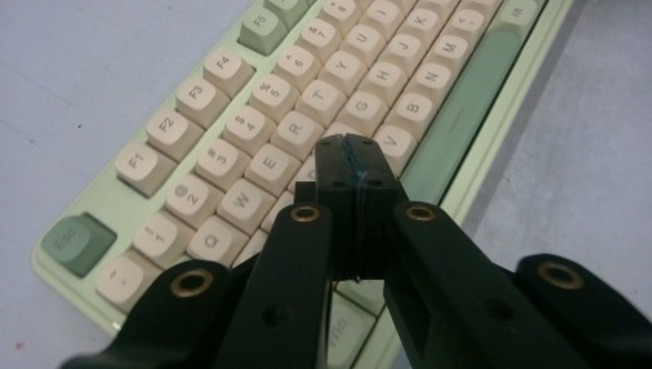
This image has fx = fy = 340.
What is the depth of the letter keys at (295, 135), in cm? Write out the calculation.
True span ~ 1.7 cm
Edges: (286, 151), (308, 117)
Span in the image = sqrt((308 - 286)**2 + (151 - 117)**2) = 40 px
Distance from the camera = focal length * true span / span in the image = 340 * 1.7 / 40 = 14.4 cm
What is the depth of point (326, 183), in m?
0.087
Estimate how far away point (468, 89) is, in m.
0.144
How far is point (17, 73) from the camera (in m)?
0.216
